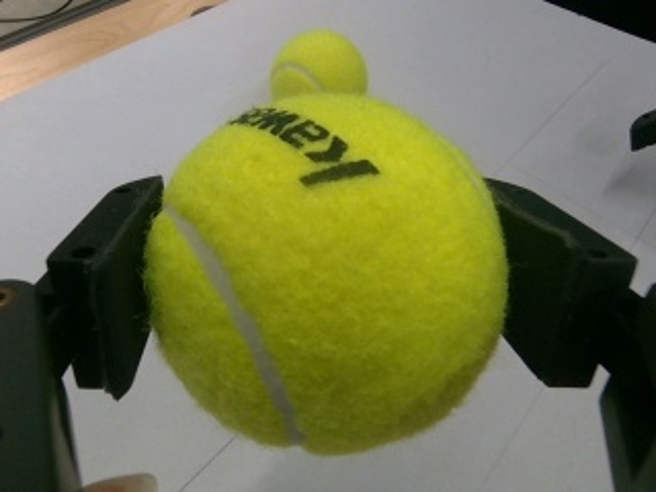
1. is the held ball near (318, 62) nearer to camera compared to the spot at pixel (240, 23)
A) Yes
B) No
A)
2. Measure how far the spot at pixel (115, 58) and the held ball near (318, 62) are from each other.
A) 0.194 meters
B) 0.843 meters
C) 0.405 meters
A)
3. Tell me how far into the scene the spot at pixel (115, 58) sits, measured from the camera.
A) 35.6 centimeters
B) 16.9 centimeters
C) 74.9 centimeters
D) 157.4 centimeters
A)
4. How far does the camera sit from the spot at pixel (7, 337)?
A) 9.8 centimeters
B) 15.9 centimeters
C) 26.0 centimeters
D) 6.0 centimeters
D)
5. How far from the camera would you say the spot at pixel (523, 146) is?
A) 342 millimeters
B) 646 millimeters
A)
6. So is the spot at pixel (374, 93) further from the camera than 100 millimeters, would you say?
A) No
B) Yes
B)
